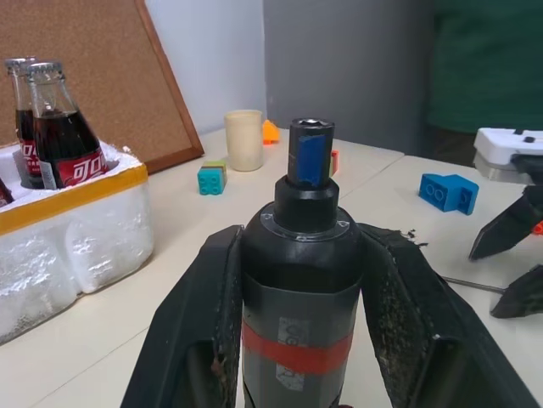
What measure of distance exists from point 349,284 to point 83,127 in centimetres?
26.4

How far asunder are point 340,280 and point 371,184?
420 mm

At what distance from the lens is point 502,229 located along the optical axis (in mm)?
284

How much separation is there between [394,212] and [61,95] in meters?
0.356

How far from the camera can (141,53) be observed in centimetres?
54.8

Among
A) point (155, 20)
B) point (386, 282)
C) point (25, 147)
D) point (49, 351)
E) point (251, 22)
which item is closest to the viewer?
point (386, 282)

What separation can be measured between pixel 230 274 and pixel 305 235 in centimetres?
2.1

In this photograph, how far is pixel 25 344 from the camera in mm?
246

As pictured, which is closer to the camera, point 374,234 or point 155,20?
point 374,234

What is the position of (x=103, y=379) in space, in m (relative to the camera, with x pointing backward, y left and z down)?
(-0.219, 0.111, 0.115)

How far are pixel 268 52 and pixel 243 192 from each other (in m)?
0.517

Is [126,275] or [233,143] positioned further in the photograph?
[233,143]

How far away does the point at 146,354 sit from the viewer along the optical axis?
0.197ft

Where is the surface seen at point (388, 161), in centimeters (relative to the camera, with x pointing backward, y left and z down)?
(-56.4, -19.7, -7.6)

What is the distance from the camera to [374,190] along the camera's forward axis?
0.461 m

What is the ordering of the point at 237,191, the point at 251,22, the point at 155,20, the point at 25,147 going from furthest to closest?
the point at 251,22
the point at 155,20
the point at 237,191
the point at 25,147

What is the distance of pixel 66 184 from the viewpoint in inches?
10.37

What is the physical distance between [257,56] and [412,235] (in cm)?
64.8

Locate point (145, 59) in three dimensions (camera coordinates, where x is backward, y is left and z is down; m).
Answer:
(-0.551, 0.209, -0.244)

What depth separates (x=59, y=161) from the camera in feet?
0.844

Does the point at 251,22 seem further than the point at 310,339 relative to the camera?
Yes

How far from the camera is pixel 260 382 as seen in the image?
3.84 inches

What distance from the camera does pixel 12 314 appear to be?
0.797ft
